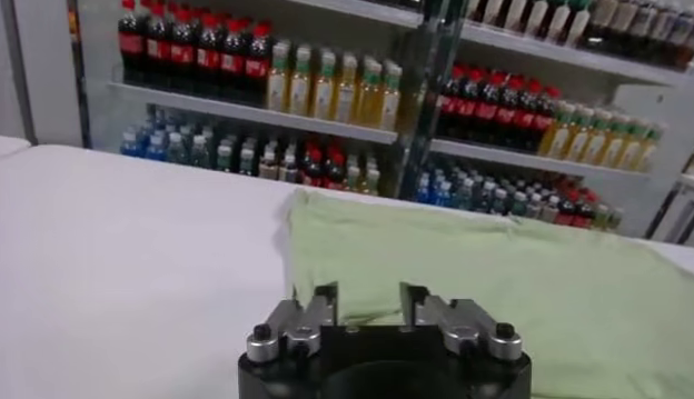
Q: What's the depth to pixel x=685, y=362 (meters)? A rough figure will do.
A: 0.33 meters, roughly.
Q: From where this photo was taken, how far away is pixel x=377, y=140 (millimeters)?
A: Close to 1204 millimeters.
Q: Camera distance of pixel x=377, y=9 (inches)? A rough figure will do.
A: I'd say 42 inches.
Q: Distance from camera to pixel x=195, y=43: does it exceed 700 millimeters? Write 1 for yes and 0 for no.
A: 1
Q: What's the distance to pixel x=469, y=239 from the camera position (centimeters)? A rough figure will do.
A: Looks like 46 centimeters.
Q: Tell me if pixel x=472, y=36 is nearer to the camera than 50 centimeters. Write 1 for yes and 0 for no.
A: 0
